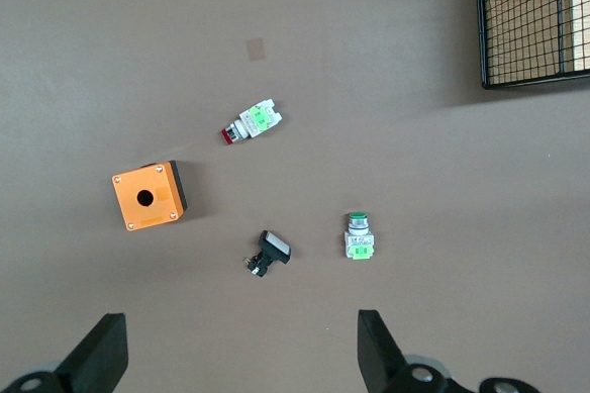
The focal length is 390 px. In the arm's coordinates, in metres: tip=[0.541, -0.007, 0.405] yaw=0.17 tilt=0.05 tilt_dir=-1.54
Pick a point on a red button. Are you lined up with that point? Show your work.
Red button: at (252, 124)
Where the gripper would land: (265, 174)
Offset right in the image: about -0.017 m
Offset up in the image: about 0.074 m
Image right, in the arm's axes = (cos(yaw), sin(yaw)) = (cos(0.17), sin(0.17)) = (0.986, 0.169)
Image up, in the arm's axes = (-sin(yaw), cos(yaw)) = (-0.169, 0.986)
Move = offset right * image right + offset up * image up = -0.017 * (0.986, 0.169) + 0.074 * (-0.169, 0.986) = (-0.029, 0.070) m
Goal = tip + move = (0.541, -0.007) + (-0.029, 0.070) = (0.512, 0.063) m
Distance to move = sqrt((-0.029)^2 + 0.070^2) = 0.076 m
Lined up (within 0.02 m)? 0.076 >= 0.02, so no
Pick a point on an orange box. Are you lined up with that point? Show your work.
Orange box: at (150, 197)
Where the gripper would land: (265, 174)
Offset right in the image: about -0.152 m
Offset up in the image: about -0.019 m
Image right, in the arm's axes = (cos(yaw), sin(yaw)) = (cos(0.17), sin(0.17)) = (0.986, 0.169)
Image up, in the arm's axes = (-sin(yaw), cos(yaw)) = (-0.169, 0.986)
Move = offset right * image right + offset up * image up = -0.152 * (0.986, 0.169) + (-0.019) * (-0.169, 0.986) = (-0.147, -0.044) m
Goal = tip + move = (0.541, -0.007) + (-0.147, -0.044) = (0.394, -0.051) m
Distance to move = sqrt((-0.147)^2 + (-0.044)^2) = 0.153 m
Lined up (within 0.02 m)? 0.153 >= 0.02, so no
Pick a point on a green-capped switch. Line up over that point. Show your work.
Green-capped switch: at (359, 236)
Where the gripper would land: (265, 174)
Offset right in the image: about 0.133 m
Offset up in the image: about -0.088 m
Image right, in the arm's axes = (cos(yaw), sin(yaw)) = (cos(0.17), sin(0.17)) = (0.986, 0.169)
Image up, in the arm's axes = (-sin(yaw), cos(yaw)) = (-0.169, 0.986)
Move = offset right * image right + offset up * image up = 0.133 * (0.986, 0.169) + (-0.088) * (-0.169, 0.986) = (0.146, -0.064) m
Goal = tip + move = (0.541, -0.007) + (0.146, -0.064) = (0.687, -0.071) m
Distance to move = sqrt(0.146^2 + (-0.064)^2) = 0.159 m
Lined up already (within 0.02 m)? 0.159 >= 0.02, so no
